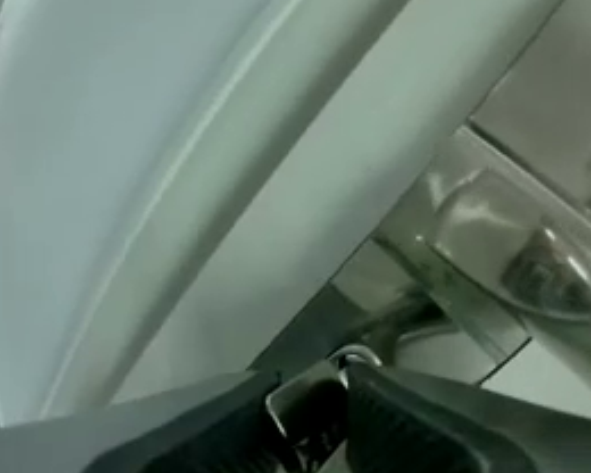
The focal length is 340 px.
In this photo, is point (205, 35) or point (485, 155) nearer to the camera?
point (485, 155)

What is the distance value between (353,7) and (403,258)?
147 mm

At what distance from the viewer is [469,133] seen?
12.2cm

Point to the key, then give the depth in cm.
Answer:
[305, 421], 10.4 cm

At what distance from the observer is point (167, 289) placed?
234mm

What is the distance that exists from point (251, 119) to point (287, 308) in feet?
0.39

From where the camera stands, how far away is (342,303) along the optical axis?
0.15 metres

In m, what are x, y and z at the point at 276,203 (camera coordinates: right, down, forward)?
(-0.010, -0.017, 0.176)

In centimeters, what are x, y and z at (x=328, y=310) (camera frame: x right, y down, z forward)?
(1.5, 3.3, 15.3)

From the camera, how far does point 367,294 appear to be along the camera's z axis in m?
0.14

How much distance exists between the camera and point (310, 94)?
0.18 meters

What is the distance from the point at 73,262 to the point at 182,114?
0.753 ft

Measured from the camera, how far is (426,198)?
0.13 m

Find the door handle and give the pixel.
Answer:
(580, 289)

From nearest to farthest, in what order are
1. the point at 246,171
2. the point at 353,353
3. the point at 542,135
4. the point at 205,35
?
the point at 542,135
the point at 353,353
the point at 246,171
the point at 205,35

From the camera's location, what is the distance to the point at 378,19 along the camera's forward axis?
164 millimetres

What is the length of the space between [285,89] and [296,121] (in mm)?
24

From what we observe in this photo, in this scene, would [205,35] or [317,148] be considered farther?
[205,35]

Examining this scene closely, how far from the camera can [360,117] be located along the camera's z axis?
154 millimetres
